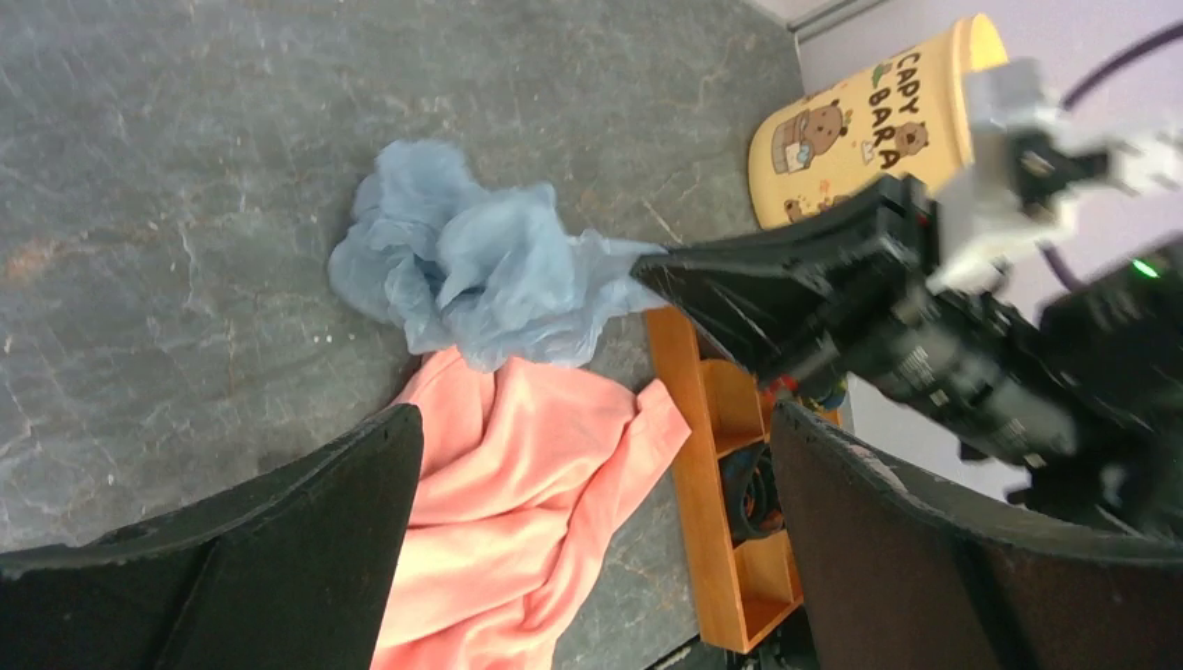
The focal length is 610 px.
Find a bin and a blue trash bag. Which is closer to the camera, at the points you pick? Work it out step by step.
Bin: at (880, 124), depth ≈ 59.2 cm
Blue trash bag: at (458, 261), depth ≈ 30.0 cm
Comparison: 30.0 < 59.2
Answer: blue trash bag
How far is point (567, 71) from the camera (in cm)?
52.5
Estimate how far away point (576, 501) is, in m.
0.46
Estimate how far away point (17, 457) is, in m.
0.26
